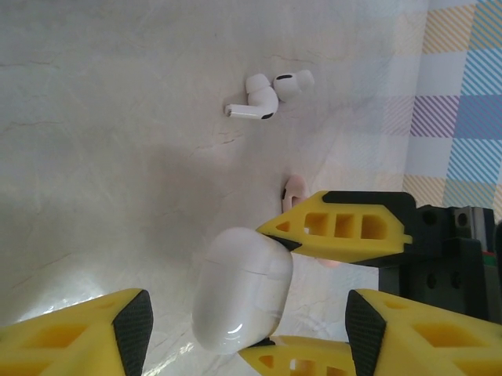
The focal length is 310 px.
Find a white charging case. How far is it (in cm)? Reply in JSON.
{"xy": [245, 280], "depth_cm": 10.4}
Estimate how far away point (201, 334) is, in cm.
10.3
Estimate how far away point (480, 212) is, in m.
0.13
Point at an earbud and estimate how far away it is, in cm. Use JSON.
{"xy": [290, 85], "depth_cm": 17.4}
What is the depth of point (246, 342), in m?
0.11
